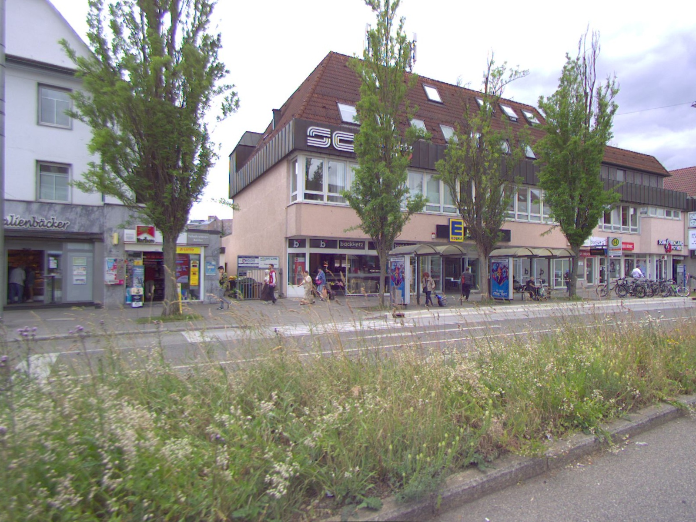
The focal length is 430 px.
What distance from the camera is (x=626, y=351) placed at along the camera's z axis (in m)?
4.37

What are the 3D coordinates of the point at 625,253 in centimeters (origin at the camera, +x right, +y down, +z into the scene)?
(2472, -64, 3664)

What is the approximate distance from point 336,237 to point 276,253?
3.34 meters

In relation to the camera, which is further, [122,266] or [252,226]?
[252,226]

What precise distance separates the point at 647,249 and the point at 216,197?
123ft

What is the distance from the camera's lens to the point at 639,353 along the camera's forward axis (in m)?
4.90

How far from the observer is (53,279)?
60.3ft

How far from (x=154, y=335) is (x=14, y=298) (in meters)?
11.5

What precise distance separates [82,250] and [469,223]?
56.2 feet

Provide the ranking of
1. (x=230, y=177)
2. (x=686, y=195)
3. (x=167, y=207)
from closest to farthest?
(x=167, y=207), (x=230, y=177), (x=686, y=195)

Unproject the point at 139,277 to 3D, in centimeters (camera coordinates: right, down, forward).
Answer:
(-872, 68, 1860)

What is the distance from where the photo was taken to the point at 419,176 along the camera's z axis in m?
25.1

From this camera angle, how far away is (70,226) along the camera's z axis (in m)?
18.3

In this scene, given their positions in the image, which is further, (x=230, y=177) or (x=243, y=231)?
(x=230, y=177)

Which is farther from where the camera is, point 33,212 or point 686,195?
point 686,195

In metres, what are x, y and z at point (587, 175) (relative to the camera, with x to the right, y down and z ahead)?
(12.35, -4.20, 21.31)

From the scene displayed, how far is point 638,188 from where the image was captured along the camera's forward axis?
34.8 meters

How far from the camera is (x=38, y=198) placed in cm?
1783

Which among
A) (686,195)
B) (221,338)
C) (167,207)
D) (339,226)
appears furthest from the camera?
(686,195)

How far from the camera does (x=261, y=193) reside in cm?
2724

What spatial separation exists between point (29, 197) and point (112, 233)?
364cm

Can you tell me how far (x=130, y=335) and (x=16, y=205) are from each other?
420 inches

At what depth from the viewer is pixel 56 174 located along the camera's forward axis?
18351mm
